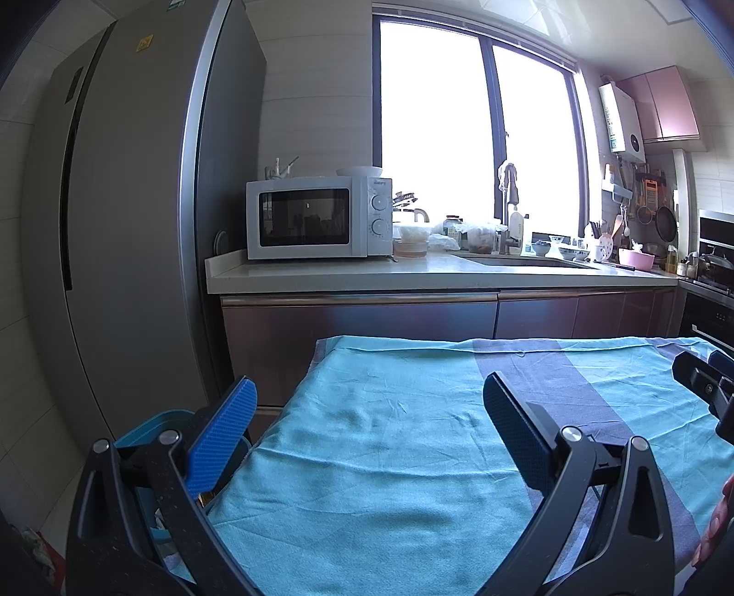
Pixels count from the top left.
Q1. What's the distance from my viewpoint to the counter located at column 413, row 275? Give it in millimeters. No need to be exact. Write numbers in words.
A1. Six hundred fifty-nine millimetres

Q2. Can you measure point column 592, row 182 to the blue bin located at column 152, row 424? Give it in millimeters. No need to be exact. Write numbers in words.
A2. Two thousand two hundred forty-one millimetres

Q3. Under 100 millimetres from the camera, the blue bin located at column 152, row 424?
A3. No

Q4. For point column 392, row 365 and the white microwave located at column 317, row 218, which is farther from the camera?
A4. The white microwave located at column 317, row 218

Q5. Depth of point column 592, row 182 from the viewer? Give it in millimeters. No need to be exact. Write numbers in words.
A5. One thousand three hundred six millimetres

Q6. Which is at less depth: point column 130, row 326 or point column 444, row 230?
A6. Point column 130, row 326

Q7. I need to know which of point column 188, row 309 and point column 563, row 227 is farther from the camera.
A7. Point column 563, row 227

